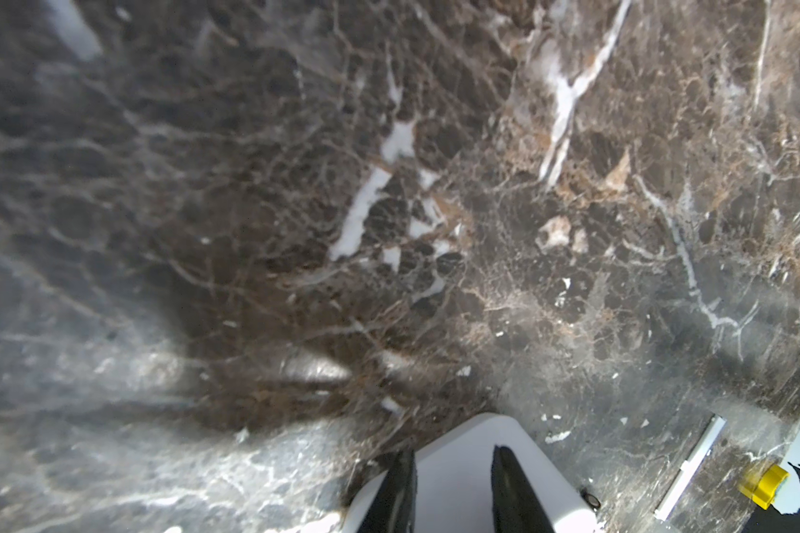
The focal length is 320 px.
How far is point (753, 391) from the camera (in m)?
0.30
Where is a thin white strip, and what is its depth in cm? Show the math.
Position in the image: (689, 467)
Edges: (658, 518), (720, 417)
Span in the image = √((720 - 658)² + (518 - 417)²) = 119 px
True span ≈ 9.6 cm
Distance from the camera = focal length · true span / span in the image = 320 · 9.6 / 119 = 25.8 cm
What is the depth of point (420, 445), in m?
0.12
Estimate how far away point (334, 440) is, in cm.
10.3
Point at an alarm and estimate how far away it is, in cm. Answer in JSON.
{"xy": [454, 497], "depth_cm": 9.7}
